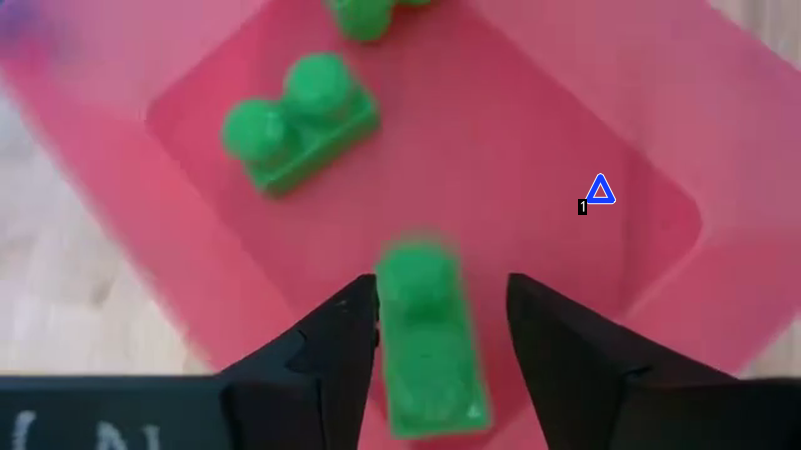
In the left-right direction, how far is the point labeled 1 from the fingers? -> 8 cm right or so.
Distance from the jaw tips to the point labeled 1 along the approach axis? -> It's 8 cm.
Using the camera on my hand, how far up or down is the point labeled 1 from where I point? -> 1 cm up.
